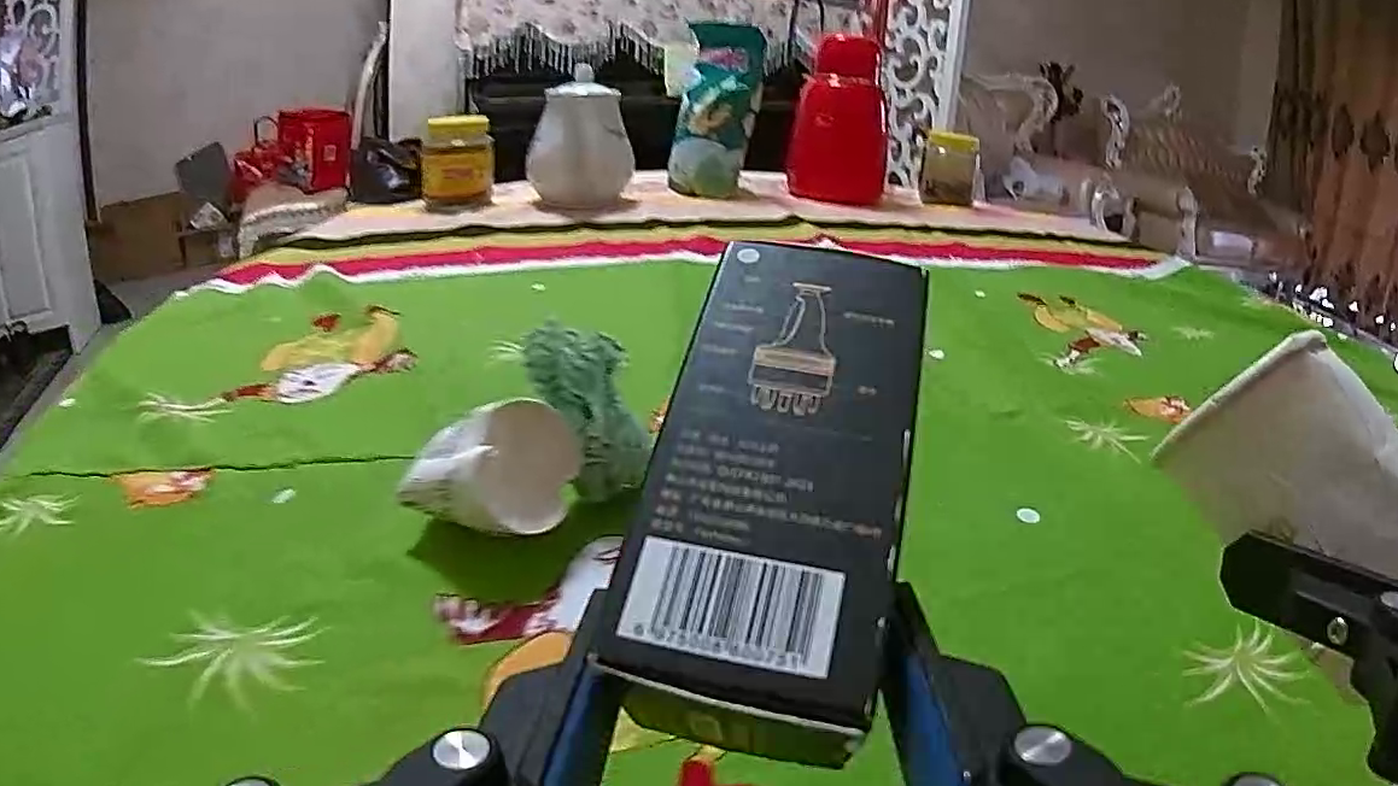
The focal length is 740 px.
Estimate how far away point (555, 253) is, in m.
0.663
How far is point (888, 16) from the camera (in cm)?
254.7
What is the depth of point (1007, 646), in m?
0.256
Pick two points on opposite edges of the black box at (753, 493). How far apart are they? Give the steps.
Real size ≈ 3.8 cm
Endpoints: (648, 472), (901, 524)
Size in the image = √((901 − 648)² + (524 − 472)²) = 258 px
